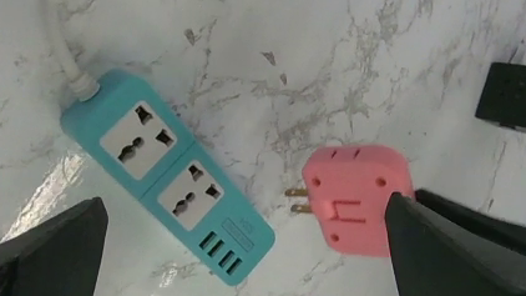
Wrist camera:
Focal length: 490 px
If the frame were rotated by one half-turn, where would the power strip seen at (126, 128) sit relative to the pink plug, left or right? Answer: right
From the camera's view, does the power strip add to the count of things on the gripper's left side? Answer: yes
Ranking the objects by how close they appear to the image's bottom edge, closest first, does the power strip rank above the pink plug? Answer: no
